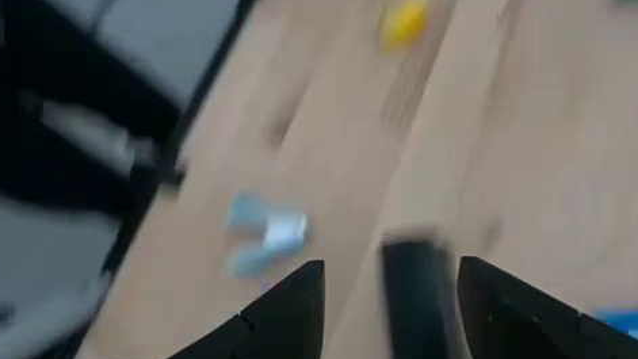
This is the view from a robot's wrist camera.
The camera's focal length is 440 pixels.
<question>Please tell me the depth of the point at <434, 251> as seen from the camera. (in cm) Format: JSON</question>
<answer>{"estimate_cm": 21.4}</answer>
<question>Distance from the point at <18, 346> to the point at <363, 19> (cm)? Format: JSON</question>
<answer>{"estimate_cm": 34.7}</answer>
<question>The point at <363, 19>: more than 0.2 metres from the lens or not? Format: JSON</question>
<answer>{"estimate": true}</answer>
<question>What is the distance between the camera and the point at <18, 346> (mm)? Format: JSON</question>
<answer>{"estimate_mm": 301}</answer>
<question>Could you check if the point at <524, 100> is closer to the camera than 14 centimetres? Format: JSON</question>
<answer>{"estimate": false}</answer>
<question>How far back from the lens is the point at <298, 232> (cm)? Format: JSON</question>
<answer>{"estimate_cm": 29.1}</answer>
